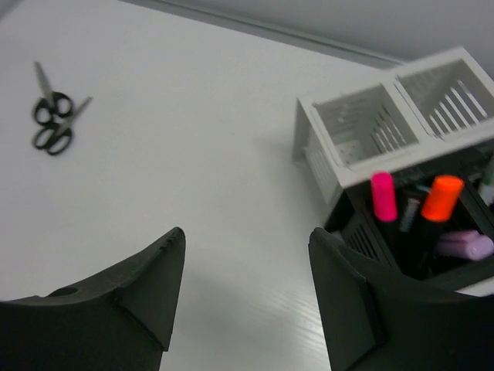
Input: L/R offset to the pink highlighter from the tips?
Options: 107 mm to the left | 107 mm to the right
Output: 107 mm to the right
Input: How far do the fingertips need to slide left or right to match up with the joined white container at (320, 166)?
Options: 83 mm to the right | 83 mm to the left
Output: 83 mm to the right
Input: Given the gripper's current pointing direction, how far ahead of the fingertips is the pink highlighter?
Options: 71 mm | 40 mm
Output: 71 mm
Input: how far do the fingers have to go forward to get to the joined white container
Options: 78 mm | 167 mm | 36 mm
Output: 167 mm
